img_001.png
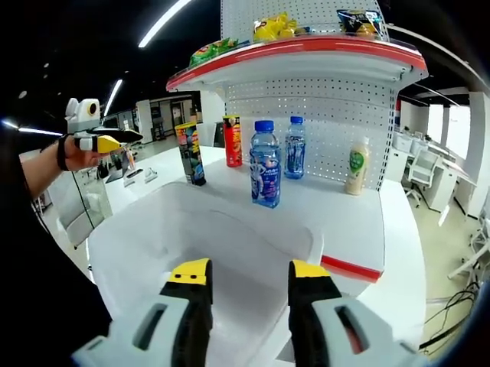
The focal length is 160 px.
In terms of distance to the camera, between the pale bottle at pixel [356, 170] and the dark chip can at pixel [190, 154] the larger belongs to the dark chip can.
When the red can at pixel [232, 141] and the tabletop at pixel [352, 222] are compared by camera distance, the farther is the red can.
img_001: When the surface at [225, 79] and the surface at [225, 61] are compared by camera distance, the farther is the surface at [225, 79].
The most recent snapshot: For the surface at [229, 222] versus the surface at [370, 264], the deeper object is the surface at [229, 222].
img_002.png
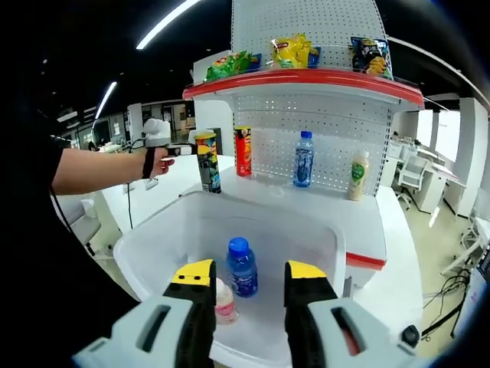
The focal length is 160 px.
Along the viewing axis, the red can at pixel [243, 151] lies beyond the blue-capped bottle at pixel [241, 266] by 14.3 inches.
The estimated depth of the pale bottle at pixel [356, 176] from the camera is 18.1 inches.
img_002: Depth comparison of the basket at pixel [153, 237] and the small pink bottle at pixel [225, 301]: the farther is the basket.
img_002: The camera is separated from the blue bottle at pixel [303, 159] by 21.4 inches.
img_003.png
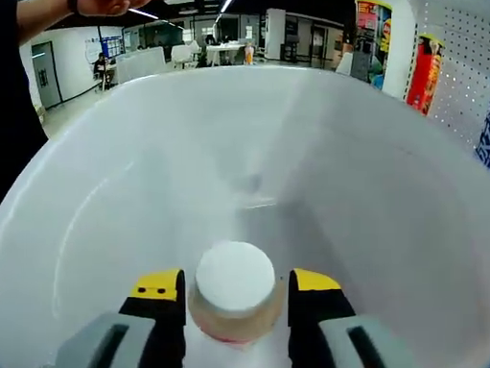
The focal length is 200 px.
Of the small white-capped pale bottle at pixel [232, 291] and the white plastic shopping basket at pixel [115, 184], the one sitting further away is the white plastic shopping basket.
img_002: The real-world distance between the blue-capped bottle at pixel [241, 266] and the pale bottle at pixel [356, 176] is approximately 17.7 inches.
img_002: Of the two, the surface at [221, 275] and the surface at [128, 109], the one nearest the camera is the surface at [221, 275].
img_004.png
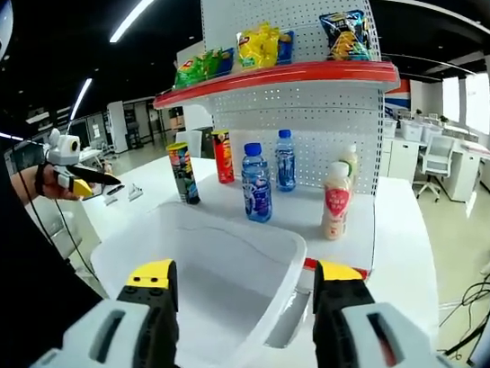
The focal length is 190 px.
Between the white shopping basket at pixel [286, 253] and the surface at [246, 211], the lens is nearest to the white shopping basket at pixel [286, 253].
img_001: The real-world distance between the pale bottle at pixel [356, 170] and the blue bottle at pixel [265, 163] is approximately 10.9 inches.
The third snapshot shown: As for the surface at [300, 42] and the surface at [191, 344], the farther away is the surface at [300, 42].
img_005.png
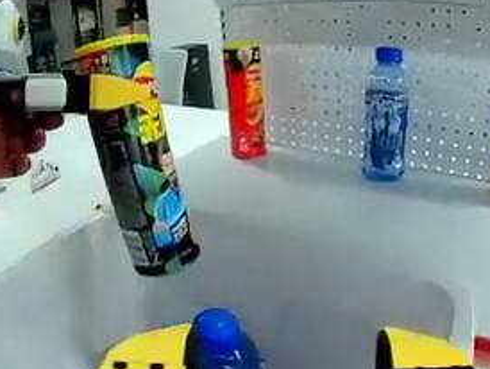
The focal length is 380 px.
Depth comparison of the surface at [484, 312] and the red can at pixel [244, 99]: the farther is the red can at pixel [244, 99].
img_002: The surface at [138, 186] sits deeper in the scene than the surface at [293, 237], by 26.9 inches.
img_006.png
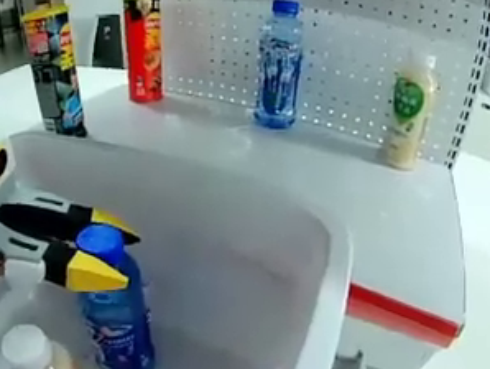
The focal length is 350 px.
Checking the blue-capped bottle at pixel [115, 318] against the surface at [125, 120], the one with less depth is the blue-capped bottle at pixel [115, 318].
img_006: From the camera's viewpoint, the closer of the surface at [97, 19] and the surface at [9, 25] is the surface at [97, 19].
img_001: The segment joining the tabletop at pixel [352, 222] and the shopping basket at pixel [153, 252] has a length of 21.1 inches.
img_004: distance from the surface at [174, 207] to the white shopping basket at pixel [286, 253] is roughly 13.0 inches
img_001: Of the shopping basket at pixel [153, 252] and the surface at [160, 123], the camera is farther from the surface at [160, 123].
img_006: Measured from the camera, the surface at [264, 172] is 17.6 inches away.
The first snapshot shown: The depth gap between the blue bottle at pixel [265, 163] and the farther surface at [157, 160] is 45.0 inches.
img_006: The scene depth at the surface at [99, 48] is 111.2 inches.
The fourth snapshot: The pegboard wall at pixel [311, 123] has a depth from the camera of 23.3 inches.
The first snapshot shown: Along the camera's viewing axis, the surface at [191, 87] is 20.2 inches out.
